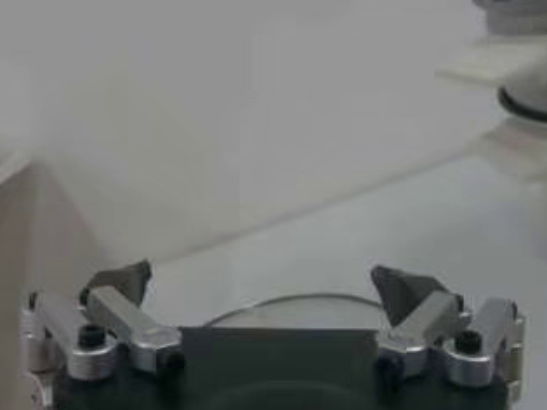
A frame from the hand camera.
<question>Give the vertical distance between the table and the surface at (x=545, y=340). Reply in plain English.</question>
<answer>Measured up from the table, the surface at (x=545, y=340) is at 0 mm.</answer>
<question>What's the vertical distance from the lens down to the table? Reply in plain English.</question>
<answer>The camera is 282 mm above the table.</answer>
